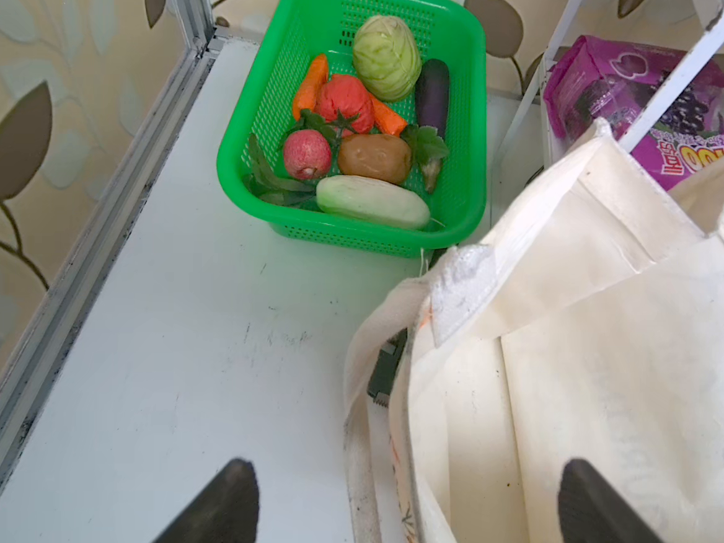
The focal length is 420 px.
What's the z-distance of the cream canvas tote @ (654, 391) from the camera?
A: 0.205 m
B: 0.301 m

B

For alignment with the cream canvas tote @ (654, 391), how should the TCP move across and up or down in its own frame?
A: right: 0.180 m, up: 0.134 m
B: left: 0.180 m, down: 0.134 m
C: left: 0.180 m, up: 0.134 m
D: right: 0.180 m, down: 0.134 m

D

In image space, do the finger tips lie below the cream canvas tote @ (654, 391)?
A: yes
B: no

A

